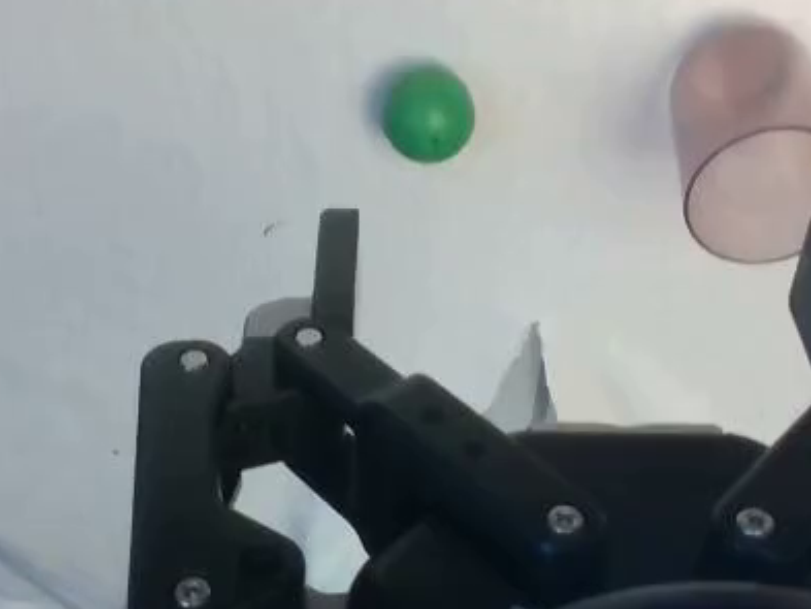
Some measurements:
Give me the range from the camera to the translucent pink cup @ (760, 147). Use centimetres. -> 50.3 centimetres
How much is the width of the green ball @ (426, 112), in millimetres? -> 42 millimetres
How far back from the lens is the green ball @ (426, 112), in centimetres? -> 56.8 centimetres
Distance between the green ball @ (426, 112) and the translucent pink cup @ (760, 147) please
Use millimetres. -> 150 millimetres
